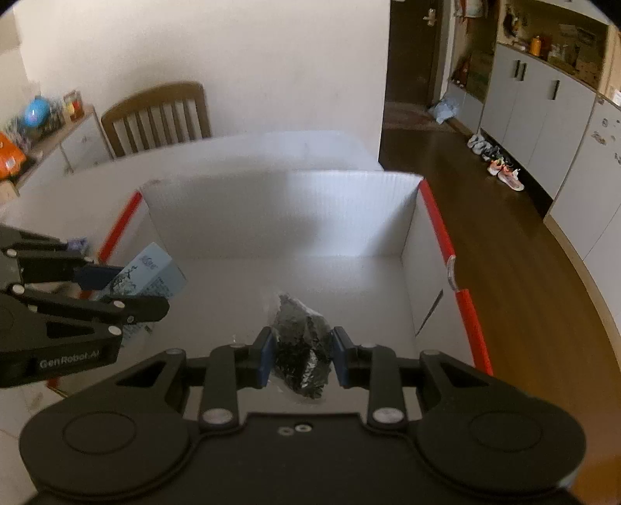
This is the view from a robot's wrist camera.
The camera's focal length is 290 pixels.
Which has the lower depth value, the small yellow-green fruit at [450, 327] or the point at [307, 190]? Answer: No small yellow-green fruit in this image
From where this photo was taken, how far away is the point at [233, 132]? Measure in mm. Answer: 1021
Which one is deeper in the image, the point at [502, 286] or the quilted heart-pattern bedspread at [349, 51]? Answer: No quilted heart-pattern bedspread visible
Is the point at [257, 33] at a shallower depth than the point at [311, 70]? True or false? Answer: True
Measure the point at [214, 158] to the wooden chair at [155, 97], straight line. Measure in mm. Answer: 682
